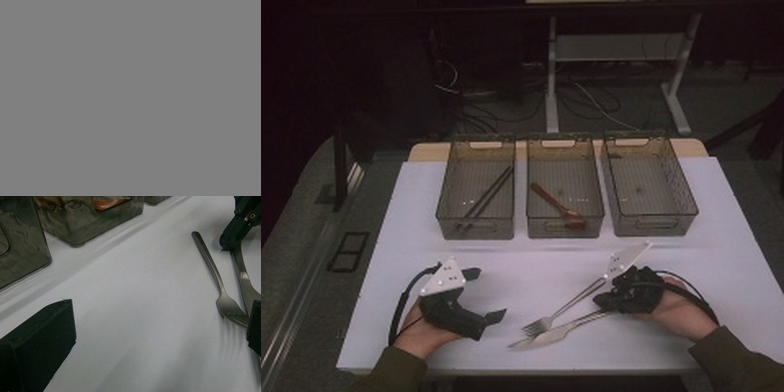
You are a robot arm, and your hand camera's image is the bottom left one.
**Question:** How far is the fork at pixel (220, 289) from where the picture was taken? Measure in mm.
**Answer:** 186

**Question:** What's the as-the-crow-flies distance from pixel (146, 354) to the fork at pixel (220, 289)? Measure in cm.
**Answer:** 11.2

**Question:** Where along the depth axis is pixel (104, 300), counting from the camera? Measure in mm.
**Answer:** 172

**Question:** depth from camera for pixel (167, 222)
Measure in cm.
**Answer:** 28.6

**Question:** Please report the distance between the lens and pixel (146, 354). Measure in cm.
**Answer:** 13.8

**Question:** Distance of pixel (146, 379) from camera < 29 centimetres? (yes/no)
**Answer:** yes

